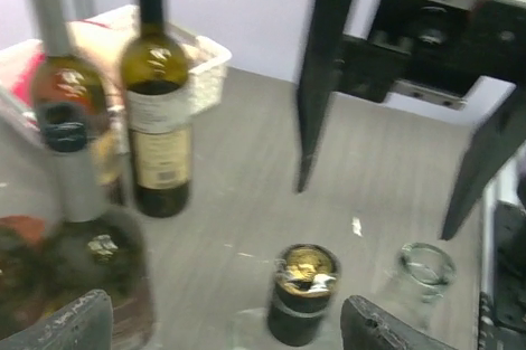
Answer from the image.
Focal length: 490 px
Question: I want a half-size crop that excludes the wine bottle located at (155, 64). Which half do I discard, right or left?
Answer: left

Question: To get the wine bottle located at (155, 64) sharp after focusing on the dark bottle located at (92, 246), would the focus have to move closer in?
Answer: no

Question: If the lens is focused on the dark bottle located at (92, 246), should I tell the photographer to turn the focus nearer or farther to sharpen the wine bottle located at (155, 64)?
Answer: farther

